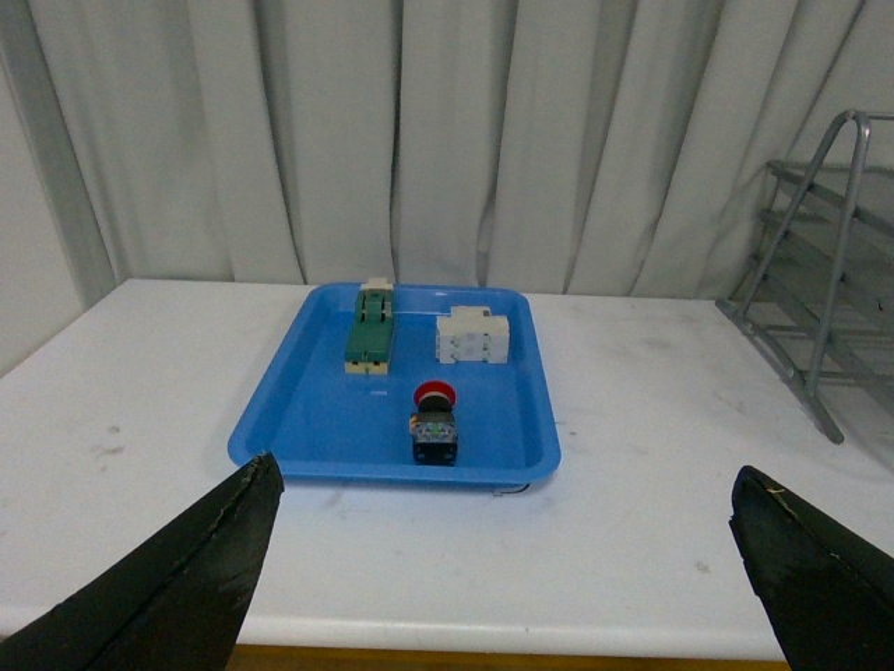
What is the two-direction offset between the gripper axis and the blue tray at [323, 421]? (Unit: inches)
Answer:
4.7 in to the left; 9.7 in down.
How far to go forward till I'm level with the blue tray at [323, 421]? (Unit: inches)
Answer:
12.9 in.
